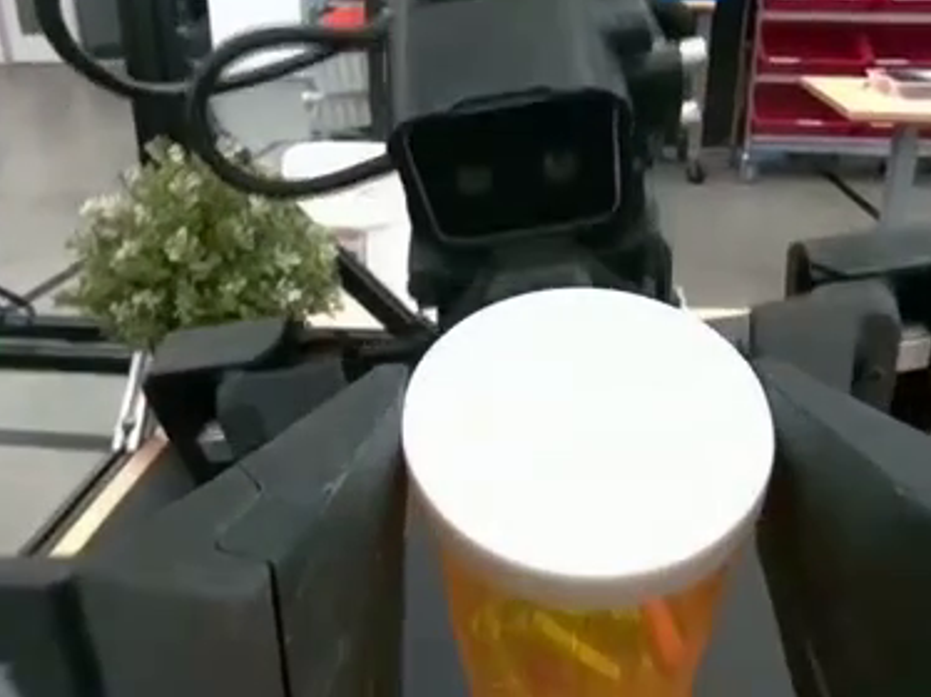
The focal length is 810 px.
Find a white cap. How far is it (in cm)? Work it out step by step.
Pixel: (588, 429)
Endpoints: (404, 448), (772, 448)
Span in the image = 772 - 404 = 368 px
Actual span ≈ 4.2 cm
Distance from the camera = focal length × actual span / span in the image = 810 × 4.2 / 368 = 9.2 cm
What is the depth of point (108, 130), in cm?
438.8
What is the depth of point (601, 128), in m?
0.165
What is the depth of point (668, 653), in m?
0.090
